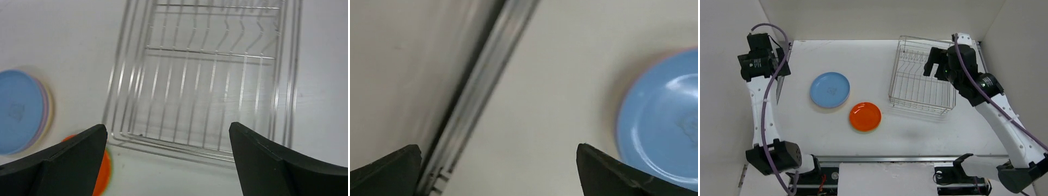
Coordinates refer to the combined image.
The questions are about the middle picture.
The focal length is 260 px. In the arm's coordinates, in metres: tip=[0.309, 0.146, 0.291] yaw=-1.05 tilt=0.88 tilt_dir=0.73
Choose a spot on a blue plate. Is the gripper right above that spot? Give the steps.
Blue plate: pixel (680, 123)
Spot straight below the gripper: (544, 124)
Offset right in the image ≈ 0.191 m
Offset up in the image ≈ 0.003 m
Image right, in the arm's axes = (cos(yaw), sin(yaw)) = (cos(-1.05), sin(-1.05)) = (0.498, -0.867)
Image up, in the arm's axes = (-sin(yaw), cos(yaw)) = (0.867, 0.498)
Move = offset right · image right + offset up · image up = 0.191 · (0.498, -0.867) + 0.003 · (0.867, 0.498) = (0.098, -0.164) m
New position = tip + move = (0.309, 0.146) + (0.098, -0.164) = (0.407, -0.018) m
Distance to move = √(0.098² + (-0.164)²) = 0.191 m
Lined up (within 0.02 m)? 0.191 ≥ 0.02, so no
